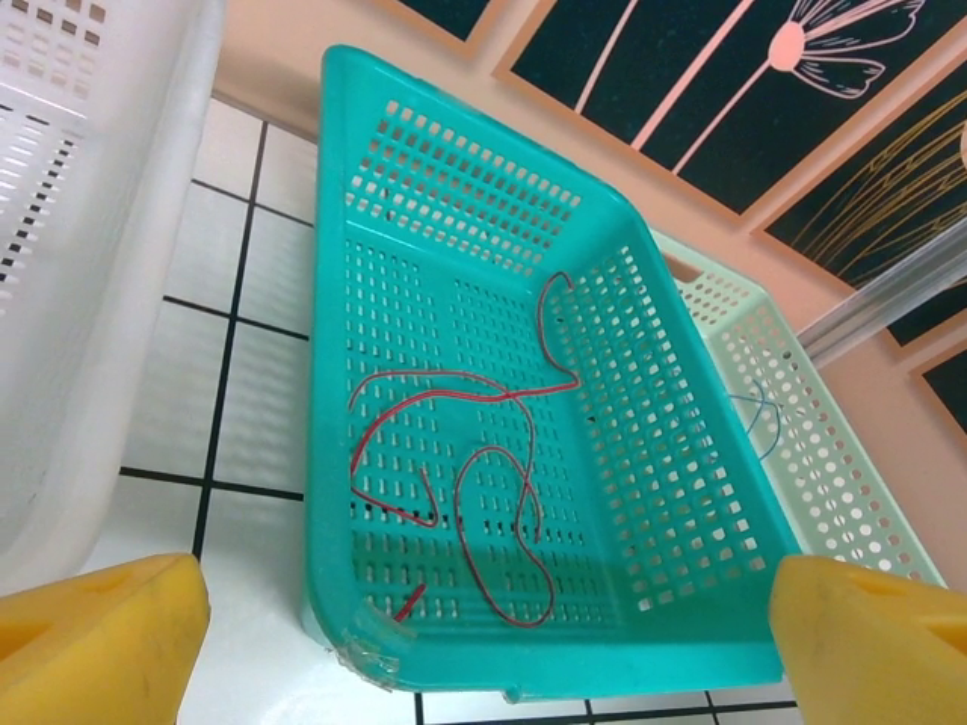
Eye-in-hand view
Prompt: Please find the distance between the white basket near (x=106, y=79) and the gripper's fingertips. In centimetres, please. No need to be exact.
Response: 36

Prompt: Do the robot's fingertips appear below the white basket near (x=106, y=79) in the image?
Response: yes

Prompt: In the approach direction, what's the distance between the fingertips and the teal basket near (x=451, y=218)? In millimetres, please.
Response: 378

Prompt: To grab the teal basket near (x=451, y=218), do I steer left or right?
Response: left

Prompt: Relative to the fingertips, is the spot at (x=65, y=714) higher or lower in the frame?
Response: lower

